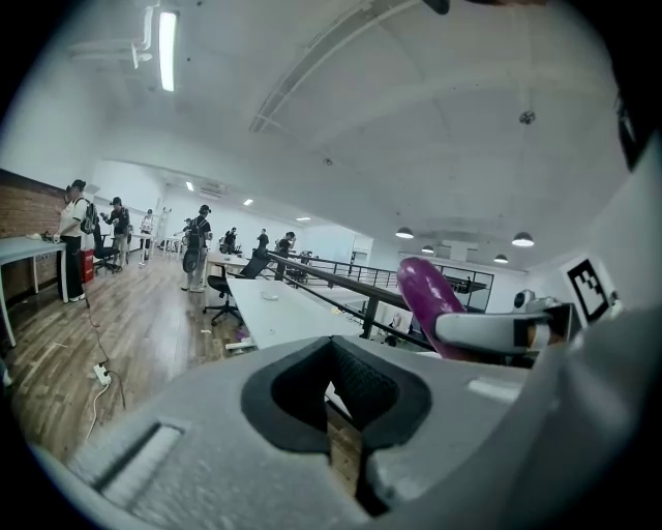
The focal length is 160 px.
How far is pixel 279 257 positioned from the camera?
2.111 metres

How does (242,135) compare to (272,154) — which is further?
(272,154)

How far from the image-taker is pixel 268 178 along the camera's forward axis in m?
2.998

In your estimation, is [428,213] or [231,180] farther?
[428,213]

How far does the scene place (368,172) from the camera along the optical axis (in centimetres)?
369.6

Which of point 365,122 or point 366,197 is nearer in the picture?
point 365,122

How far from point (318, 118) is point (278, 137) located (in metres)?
0.990

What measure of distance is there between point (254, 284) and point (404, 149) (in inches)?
145.40

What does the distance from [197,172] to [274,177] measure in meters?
1.572

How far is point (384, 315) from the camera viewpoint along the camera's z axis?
28.363 ft

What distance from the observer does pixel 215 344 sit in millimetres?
1406

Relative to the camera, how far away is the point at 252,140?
249.7cm

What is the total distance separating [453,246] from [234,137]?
7772mm

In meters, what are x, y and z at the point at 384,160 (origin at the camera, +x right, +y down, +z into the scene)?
(1.258, -2.391, 3.174)

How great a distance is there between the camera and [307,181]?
11.689 feet

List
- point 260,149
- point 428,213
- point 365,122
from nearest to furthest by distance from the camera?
1. point 365,122
2. point 260,149
3. point 428,213

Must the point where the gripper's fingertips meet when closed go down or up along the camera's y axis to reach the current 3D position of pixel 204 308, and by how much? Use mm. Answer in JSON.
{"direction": "down", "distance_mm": 635}

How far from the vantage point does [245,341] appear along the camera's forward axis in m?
1.597

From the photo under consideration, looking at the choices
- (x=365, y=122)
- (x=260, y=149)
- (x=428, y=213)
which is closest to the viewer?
(x=365, y=122)

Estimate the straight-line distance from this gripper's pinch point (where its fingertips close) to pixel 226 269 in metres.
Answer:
2.604

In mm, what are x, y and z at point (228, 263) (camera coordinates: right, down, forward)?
(-1626, 9, 2223)

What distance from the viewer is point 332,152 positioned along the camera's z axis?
3.240 m

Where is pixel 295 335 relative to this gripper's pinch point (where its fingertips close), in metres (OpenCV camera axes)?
(-0.184, 0.312, 0.618)

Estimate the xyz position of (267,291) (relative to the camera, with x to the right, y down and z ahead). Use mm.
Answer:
(-550, 249, 1293)

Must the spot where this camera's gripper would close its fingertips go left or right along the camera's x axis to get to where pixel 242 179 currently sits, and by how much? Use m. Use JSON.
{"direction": "left", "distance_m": 1.764}

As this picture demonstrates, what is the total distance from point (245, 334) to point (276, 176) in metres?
3.129

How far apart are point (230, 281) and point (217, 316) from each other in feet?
3.001
